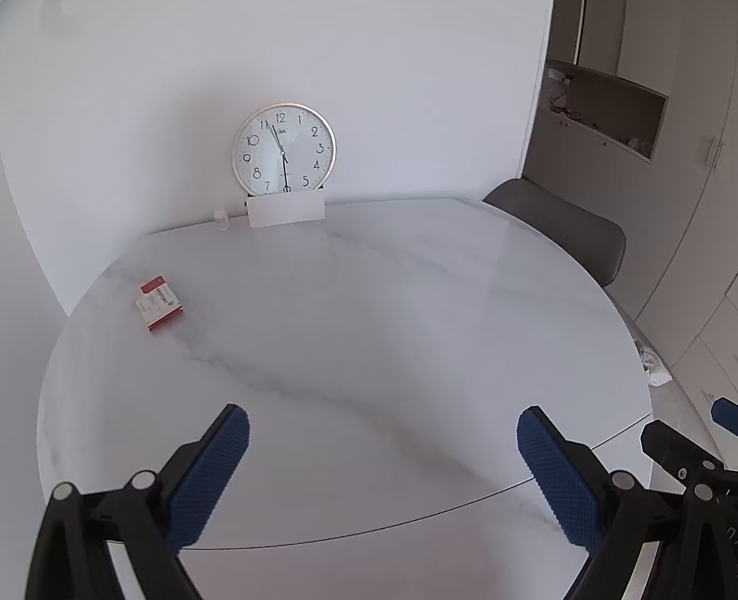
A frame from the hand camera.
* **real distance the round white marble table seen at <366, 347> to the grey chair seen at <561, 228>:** 0.71m
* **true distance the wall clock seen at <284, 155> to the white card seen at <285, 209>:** 0.14m
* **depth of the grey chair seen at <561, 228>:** 0.85m
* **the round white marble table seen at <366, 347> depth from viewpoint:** 0.52m
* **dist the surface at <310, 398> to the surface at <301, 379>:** 0.04m
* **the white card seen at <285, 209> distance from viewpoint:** 0.78m
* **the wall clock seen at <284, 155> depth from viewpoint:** 0.74m
